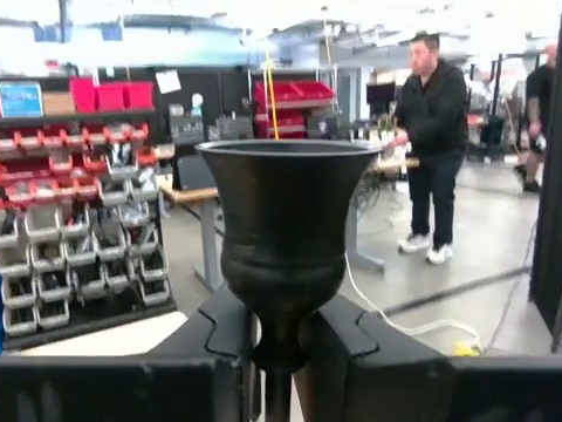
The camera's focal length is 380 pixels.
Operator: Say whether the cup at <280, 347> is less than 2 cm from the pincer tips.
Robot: no
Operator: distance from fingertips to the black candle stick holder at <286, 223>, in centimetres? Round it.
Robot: 4
